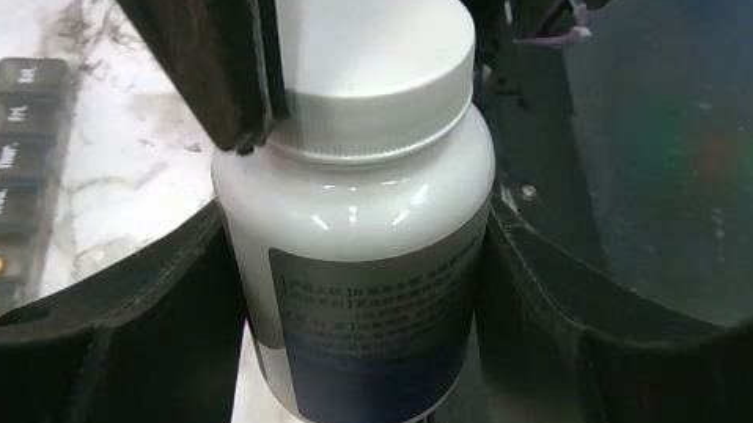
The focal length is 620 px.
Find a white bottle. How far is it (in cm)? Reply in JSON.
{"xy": [371, 260], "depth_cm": 9.2}
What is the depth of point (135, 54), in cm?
42.1
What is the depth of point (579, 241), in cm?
40.4
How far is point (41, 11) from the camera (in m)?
0.425
